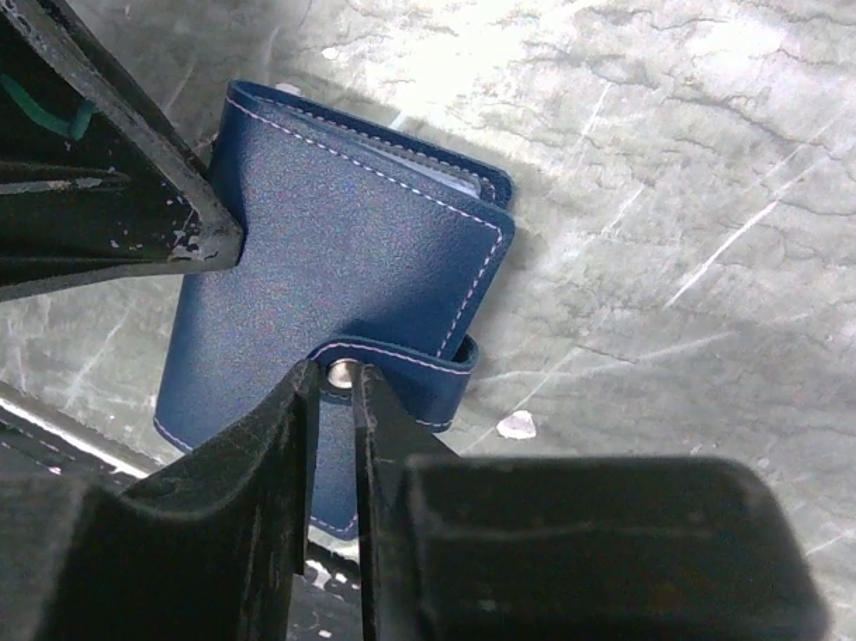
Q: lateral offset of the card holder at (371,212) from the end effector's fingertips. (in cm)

0.8 centimeters to the right.

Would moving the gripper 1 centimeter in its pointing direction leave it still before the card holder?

Yep.

